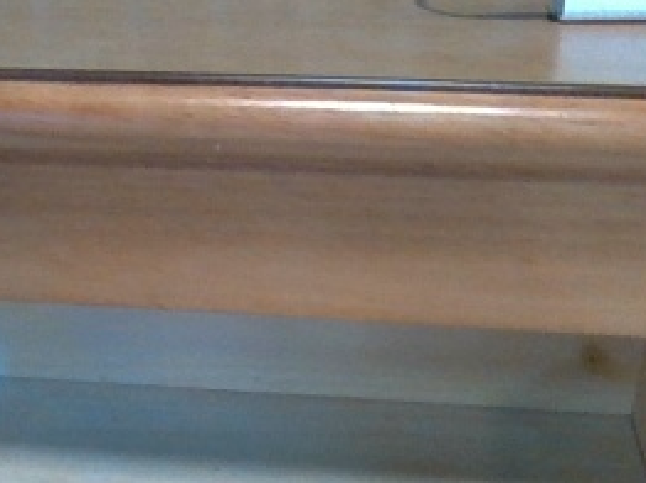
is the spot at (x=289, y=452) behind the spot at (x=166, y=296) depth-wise yes
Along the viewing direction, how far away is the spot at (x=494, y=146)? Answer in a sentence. The z-distance from the camera to the spot at (x=494, y=146) is 31.5 centimetres.
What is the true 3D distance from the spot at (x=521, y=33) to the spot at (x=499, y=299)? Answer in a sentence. The spot at (x=521, y=33) and the spot at (x=499, y=299) sit about 10.2 centimetres from each other.
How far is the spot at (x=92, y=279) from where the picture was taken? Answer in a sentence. The z-distance from the camera to the spot at (x=92, y=279) is 36.4 centimetres.
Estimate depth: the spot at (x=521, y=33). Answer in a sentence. In this image, the depth of the spot at (x=521, y=33) is roughly 37.8 centimetres.
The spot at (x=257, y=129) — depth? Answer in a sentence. The camera is separated from the spot at (x=257, y=129) by 31.9 centimetres.
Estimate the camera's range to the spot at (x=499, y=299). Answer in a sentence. The spot at (x=499, y=299) sits 34.9 centimetres from the camera.
